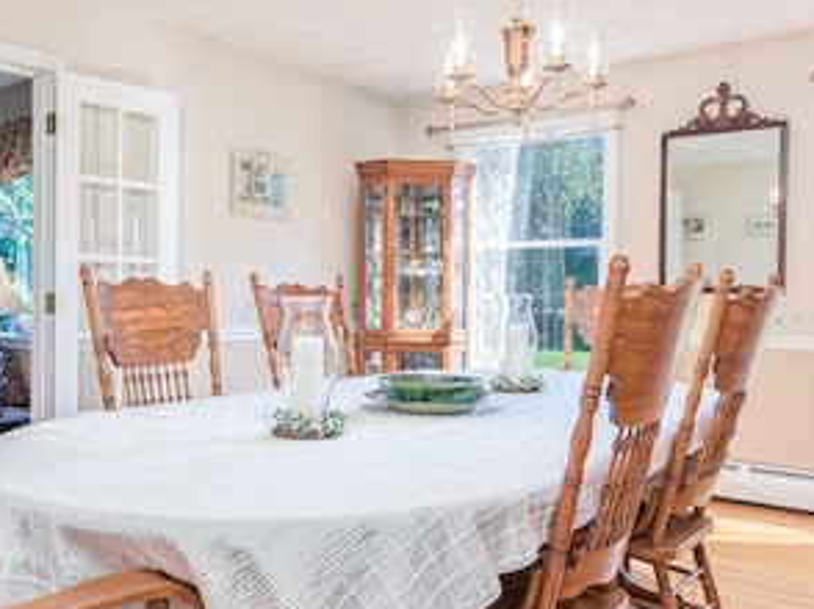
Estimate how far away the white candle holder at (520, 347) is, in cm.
269.8
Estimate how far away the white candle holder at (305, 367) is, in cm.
187.6
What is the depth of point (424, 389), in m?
2.209
